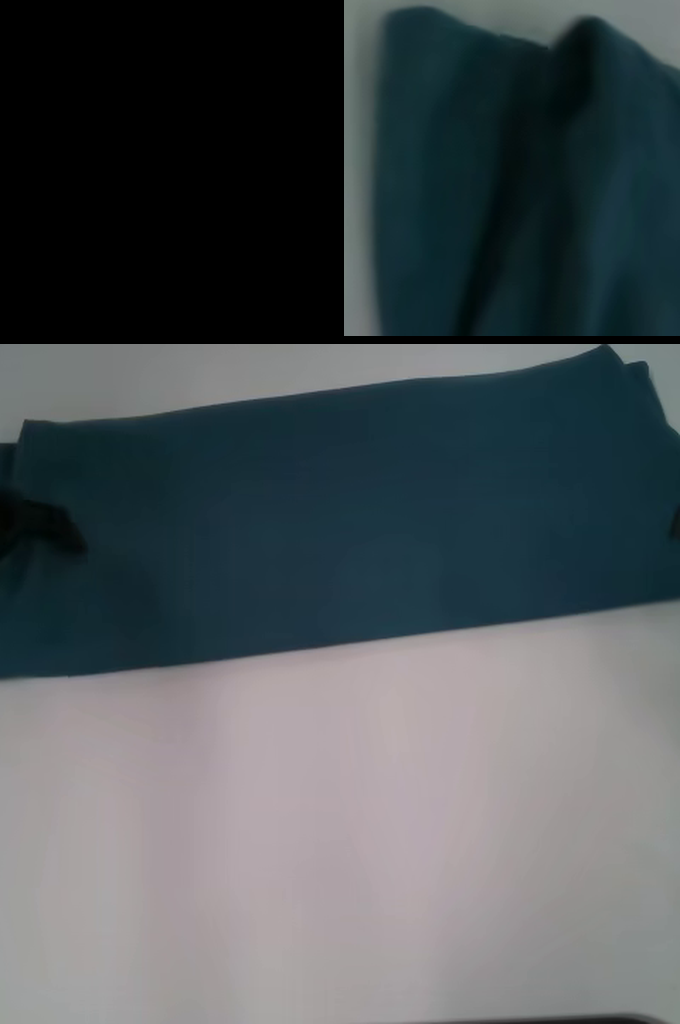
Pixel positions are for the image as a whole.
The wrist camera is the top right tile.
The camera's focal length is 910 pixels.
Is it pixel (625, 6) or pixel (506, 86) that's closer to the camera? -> pixel (506, 86)
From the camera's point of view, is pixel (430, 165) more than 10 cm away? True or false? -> true
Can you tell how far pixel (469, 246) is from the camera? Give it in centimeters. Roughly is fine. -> 21
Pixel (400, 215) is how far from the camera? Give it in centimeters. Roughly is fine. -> 20
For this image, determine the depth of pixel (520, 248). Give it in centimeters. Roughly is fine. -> 22
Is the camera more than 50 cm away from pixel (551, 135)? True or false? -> false
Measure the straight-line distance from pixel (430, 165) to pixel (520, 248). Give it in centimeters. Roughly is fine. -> 3
